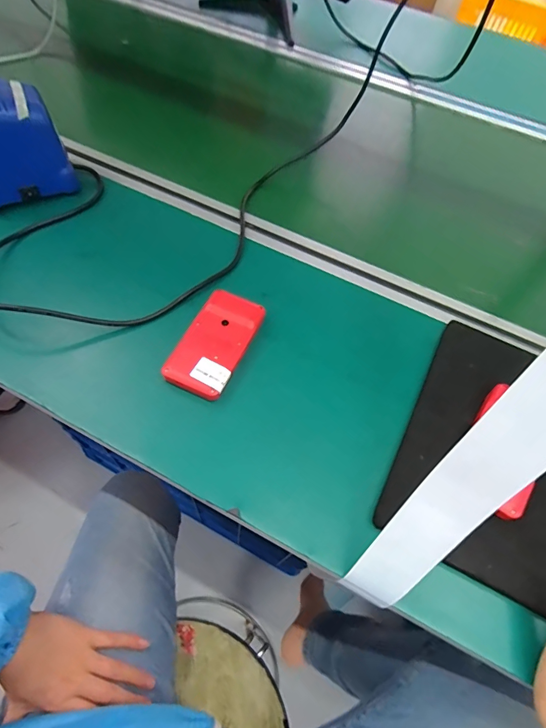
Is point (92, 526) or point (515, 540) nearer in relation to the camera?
point (515, 540)

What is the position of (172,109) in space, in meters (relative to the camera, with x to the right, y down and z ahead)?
(-0.344, -0.857, 1.432)

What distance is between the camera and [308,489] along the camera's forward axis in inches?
14.01

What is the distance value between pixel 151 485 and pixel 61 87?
1050 mm

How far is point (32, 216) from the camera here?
496 millimetres

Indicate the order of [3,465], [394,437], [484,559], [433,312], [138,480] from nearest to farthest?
[484,559] → [394,437] → [433,312] → [138,480] → [3,465]

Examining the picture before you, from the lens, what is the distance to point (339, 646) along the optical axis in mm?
564

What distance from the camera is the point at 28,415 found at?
3.633 feet

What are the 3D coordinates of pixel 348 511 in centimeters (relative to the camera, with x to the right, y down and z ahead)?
(6.6, 13.0, 34.3)

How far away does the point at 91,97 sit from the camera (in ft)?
4.014

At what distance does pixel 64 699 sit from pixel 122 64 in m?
1.474

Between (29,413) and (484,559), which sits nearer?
(484,559)

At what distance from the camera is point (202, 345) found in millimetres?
405

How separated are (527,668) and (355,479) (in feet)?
0.605

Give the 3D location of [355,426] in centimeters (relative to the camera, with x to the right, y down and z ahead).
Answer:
(8.1, 6.4, 39.7)

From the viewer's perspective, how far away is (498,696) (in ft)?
1.162

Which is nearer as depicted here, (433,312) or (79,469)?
(433,312)

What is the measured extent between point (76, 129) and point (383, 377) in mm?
1283

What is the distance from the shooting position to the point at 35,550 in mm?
941

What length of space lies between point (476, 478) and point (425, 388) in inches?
7.54

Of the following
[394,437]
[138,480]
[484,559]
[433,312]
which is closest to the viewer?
[484,559]

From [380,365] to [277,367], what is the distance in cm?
11.4

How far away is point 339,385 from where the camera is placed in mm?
426
